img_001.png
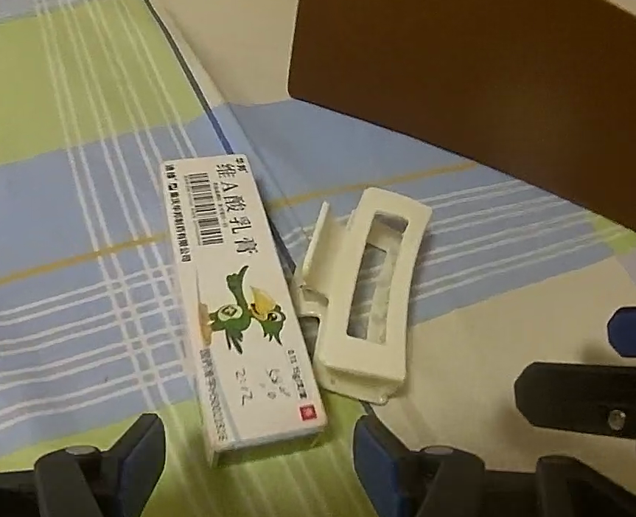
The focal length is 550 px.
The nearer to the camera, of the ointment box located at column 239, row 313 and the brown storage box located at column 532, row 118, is the ointment box.
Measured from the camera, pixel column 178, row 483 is 7 in away.
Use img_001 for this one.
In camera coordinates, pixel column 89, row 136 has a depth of 10 in.
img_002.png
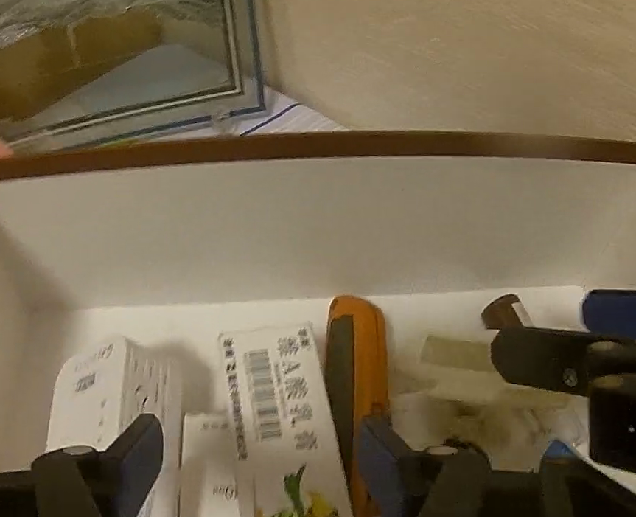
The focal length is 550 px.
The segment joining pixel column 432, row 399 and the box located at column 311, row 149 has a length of 5 in.
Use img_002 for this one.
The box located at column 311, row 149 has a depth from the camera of 9 in.
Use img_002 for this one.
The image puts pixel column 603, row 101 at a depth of 10 in.
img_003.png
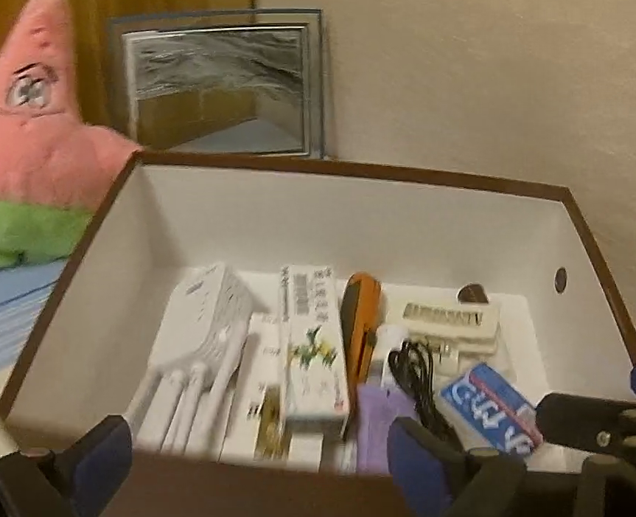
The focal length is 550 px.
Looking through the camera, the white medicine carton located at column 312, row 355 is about 13 in away.
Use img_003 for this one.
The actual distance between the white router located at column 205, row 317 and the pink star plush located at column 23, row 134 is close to 9 in.
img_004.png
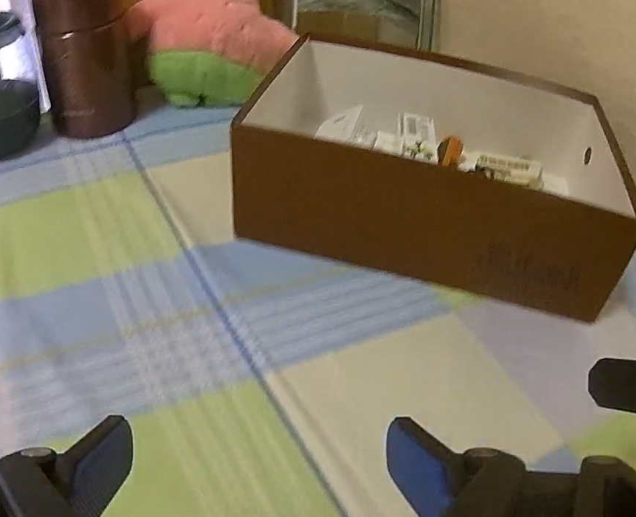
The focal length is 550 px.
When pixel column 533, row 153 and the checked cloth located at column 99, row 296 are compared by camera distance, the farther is pixel column 533, row 153.
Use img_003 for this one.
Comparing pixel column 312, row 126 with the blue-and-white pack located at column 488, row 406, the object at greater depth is pixel column 312, row 126.
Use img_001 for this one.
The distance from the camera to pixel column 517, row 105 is 10 in.
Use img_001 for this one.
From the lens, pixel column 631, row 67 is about 8 in away.
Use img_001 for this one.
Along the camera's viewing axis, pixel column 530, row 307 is 10 in out.
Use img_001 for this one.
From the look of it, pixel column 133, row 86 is 11 in from the camera.
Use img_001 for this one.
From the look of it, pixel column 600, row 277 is 10 in from the camera.
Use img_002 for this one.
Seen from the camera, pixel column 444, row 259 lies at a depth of 11 in.
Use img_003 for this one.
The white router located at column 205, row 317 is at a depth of 14 in.
